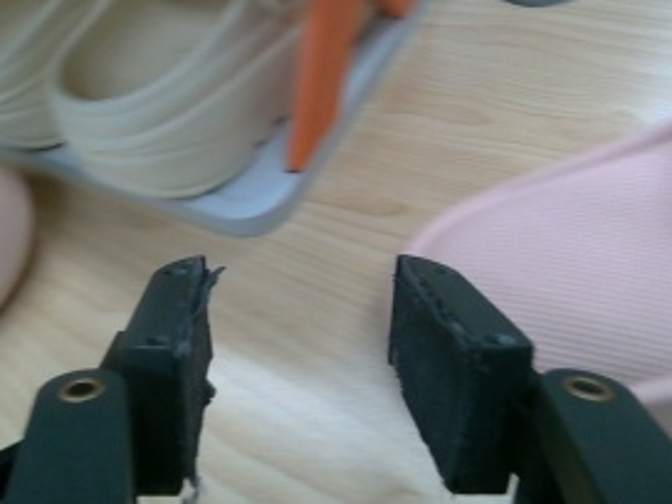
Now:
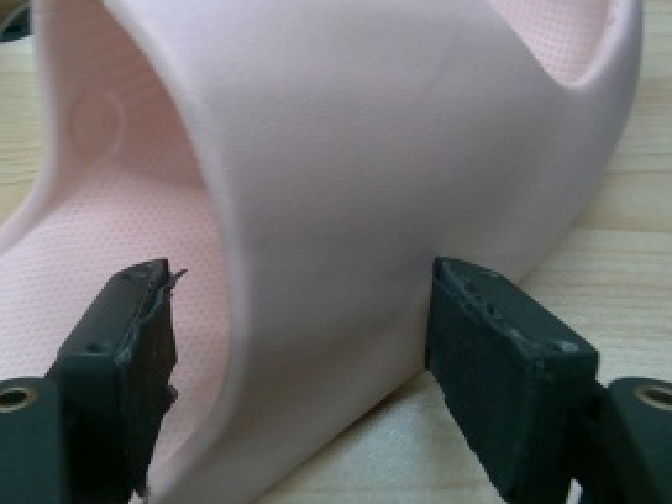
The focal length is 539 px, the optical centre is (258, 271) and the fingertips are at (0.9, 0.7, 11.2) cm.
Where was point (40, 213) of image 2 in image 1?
[633, 149]
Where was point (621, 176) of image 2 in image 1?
out of view
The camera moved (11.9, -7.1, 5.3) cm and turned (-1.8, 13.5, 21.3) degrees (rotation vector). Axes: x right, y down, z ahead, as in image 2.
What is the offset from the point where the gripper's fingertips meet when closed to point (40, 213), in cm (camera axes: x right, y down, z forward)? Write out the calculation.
Same point in image 1: (633, 149)
Lens distortion: small
Without the rotation = (633, 149) rotated by (1.8, -13.5, -21.3) degrees = (411, 52)
Parallax in x = 411 − 40 = 371 px
Pixels from centre = 411 − 258 = 153 px
Depth = (focal length × move right − pixels from centre × move ahead) ÷ parallax = (539 × 11.9 − 153 × 5.3) ÷ 371 = (6414.1 − 810.9) ÷ 371 = 5603.2 ÷ 371 = 15.1 cm
Right of the camera = (x − centre x) × depth ÷ focal length = (40 − 258) × 15.1 ÷ 539 = -6.1 cm
Down from the camera = (y − centre y) × depth ÷ focal length = (213 − 271) × 15.1 ÷ 539 = -1.6 cm
From the fingertips = (right, down, depth) − fingertips = (-6.1, -1.6, 15.1) − (0.9, 0.7, 11.2) = (-7.0, -2.3, 3.9) cm
Would closing now pinch that exact spot? no
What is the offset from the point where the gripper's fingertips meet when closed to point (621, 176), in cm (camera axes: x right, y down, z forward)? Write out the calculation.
Same point in image 1: out of view, so can't triangulate
Depth by eye ≈ 14.3 cm
Right of the camera = (x − centre x) × depth ÷ focal length = (621 − 258) × 14.3 ÷ 539 = 9.6 cm
Down from the camera = (y − centre y) × depth ÷ focal length = (176 − 271) × 14.3 ÷ 539 = -2.5 cm
From the fingertips = (right, down, depth) − fingertips = (9.6, -2.5, 14.3) − (0.9, 0.7, 11.2) = (8.7, -3.2, 3.1) cm
Would closing now pinch that exact spot? no
